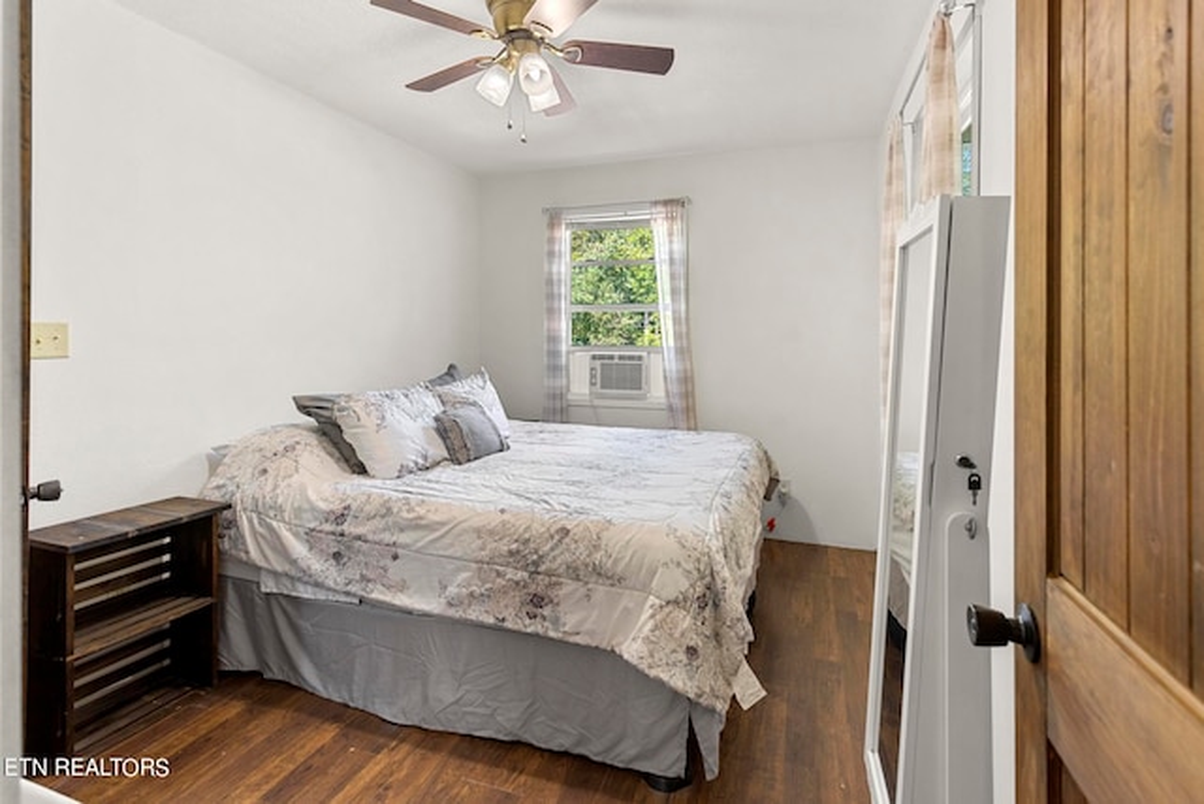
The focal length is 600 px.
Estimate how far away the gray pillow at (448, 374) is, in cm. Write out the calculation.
Opposite edges: (429, 385), (458, 365)
Physical size: about 21.4 cm
Size in the image = sqrt((458 - 429)^2 + (385 - 365)^2) = 35 px
Depth = focal length * physical size / size in the image = 600 * 21.4 / 35 = 366.9 cm
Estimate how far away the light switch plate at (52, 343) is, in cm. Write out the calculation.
Opposite edges: (30, 340), (69, 340)
Physical size: about 13.7 cm
Size in the image = 69 - 30 = 39 px
Depth = focal length * physical size / size in the image = 600 * 13.7 / 39 = 210.8 cm
